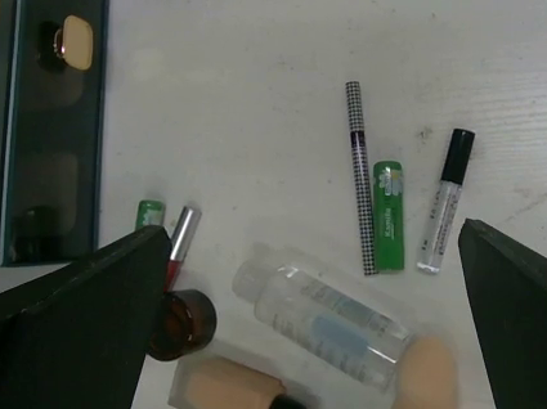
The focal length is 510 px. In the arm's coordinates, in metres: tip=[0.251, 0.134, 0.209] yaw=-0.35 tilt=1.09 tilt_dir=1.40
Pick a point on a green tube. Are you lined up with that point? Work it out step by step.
Green tube: pixel (389, 248)
Going straight down, the gripper lands at: (422, 249)
Error right in the picture ≈ -0.018 m
Error up in the picture ≈ 0.001 m
Picture right, in the arm's axes = (cos(yaw), sin(yaw)) = (cos(-0.35), sin(-0.35)) = (0.939, -0.343)
Picture up, in the arm's axes = (-sin(yaw), cos(yaw)) = (0.343, 0.939)
Move = error right · picture right + error up · picture up = -0.018 · (0.939, -0.343) + 0.001 · (0.343, 0.939) = (-0.017, 0.007) m
New position = tip + move = (0.251, 0.134) + (-0.017, 0.007) = (0.234, 0.141) m
Length of the move = √((-0.017)² + 0.007²) = 0.018 m
Lined up (within 0.02 m)? 0.018 < 0.02, so yes
